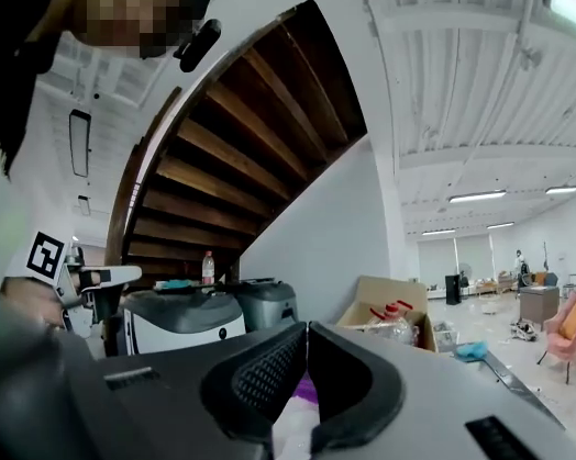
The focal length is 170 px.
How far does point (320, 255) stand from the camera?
1527mm

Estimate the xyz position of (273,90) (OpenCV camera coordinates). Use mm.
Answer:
(-111, -847, 866)

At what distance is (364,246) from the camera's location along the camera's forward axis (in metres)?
1.345

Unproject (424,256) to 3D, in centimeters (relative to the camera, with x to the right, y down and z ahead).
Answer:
(480.9, 87.0, 468.4)

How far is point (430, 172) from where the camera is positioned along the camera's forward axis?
196.1cm

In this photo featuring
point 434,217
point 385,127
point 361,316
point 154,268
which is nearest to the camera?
point 361,316

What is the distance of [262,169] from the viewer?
1.390m

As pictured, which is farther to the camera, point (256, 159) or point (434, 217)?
point (434, 217)

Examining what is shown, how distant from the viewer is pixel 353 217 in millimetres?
1433

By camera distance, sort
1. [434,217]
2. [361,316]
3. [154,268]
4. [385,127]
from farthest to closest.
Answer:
[434,217] → [154,268] → [385,127] → [361,316]

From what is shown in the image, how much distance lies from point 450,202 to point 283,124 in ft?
10.601

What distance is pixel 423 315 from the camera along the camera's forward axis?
0.846 m

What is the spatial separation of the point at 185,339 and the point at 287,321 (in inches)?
33.56

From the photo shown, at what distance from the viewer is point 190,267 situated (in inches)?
63.79

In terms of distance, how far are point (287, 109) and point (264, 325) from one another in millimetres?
1483

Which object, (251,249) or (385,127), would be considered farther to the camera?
(251,249)

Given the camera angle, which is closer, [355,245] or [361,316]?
[361,316]

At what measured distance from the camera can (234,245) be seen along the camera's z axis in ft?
6.231

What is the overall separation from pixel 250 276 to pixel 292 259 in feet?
1.979

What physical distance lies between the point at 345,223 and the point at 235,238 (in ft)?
4.041

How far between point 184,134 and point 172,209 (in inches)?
22.42

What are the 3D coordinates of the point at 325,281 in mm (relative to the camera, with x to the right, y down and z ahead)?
(345, 476, 1458)

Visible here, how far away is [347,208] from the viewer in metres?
1.471
